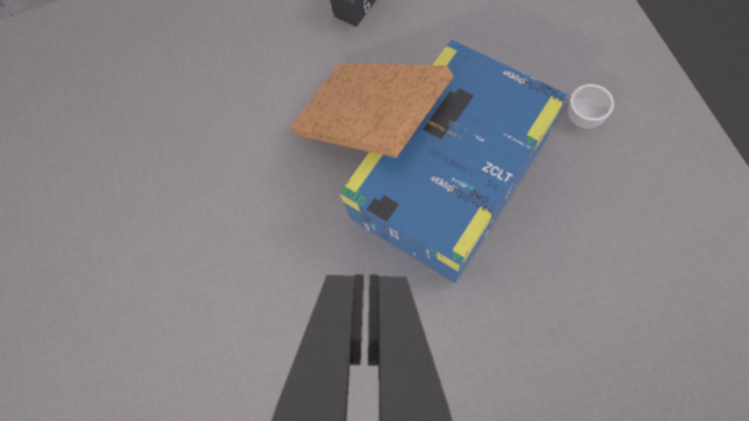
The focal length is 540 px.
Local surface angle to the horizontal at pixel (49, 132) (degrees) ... 0
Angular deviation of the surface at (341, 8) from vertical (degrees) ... 0
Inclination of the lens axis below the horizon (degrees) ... 69
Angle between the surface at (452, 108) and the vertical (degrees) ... 90
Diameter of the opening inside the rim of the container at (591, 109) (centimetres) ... 2.7
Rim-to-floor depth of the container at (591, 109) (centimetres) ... 1.2
